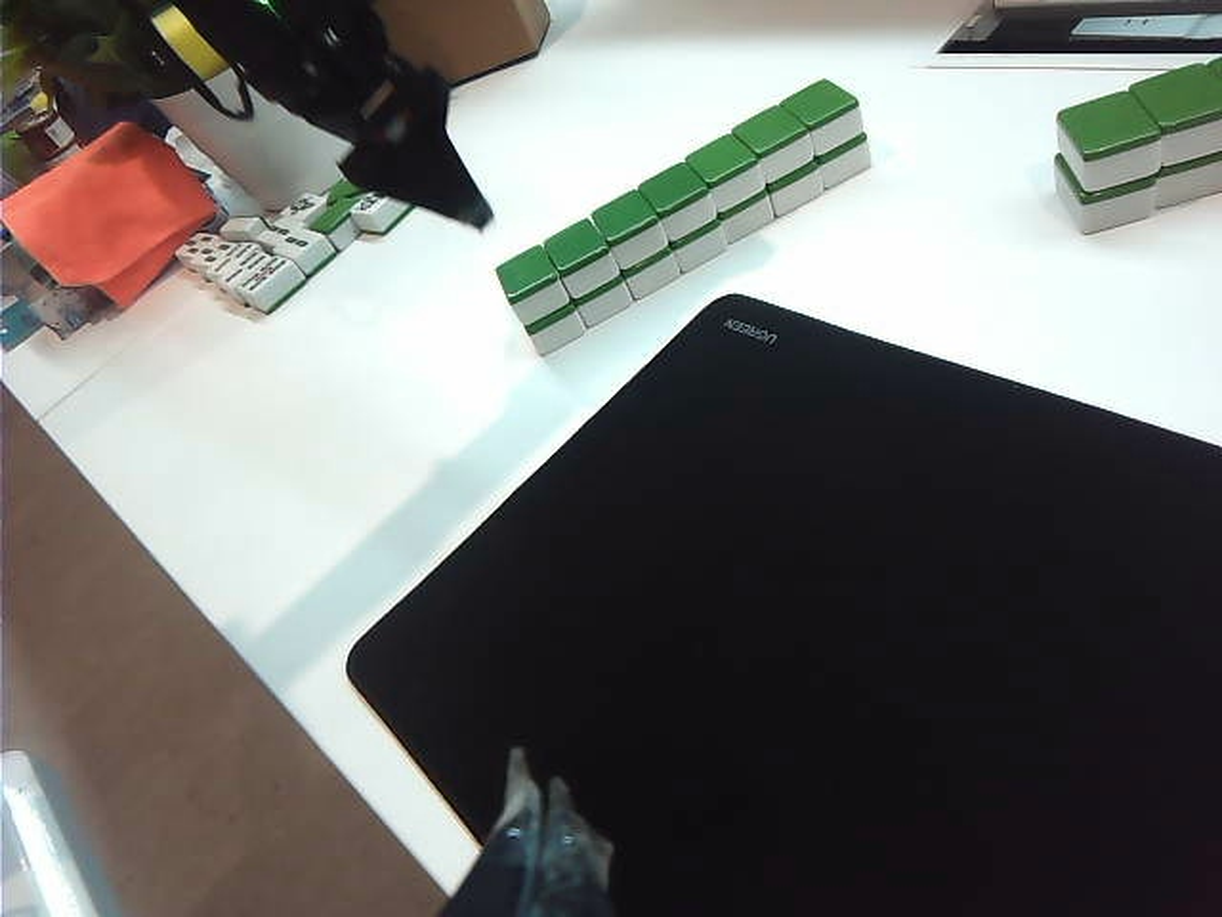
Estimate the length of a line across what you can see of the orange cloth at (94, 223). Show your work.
Actual span ≈ 16.1 cm
Endpoints: (46, 272), (170, 147)
Span in pixels = √((170 - 46)² + (272 - 147)²) = 176 px
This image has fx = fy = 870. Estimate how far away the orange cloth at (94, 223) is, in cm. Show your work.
Distance from the camera = focal length · actual span / span in pixels = 870 · 16.1 / 176 = 79.6 cm
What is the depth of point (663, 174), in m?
0.525
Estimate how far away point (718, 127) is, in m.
0.635
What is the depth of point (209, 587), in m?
0.502
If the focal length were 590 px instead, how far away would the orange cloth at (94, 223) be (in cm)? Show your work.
Distance from the camera = focal length · actual span / span in pixels = 590 · 16.1 / 176 = 54.0 cm
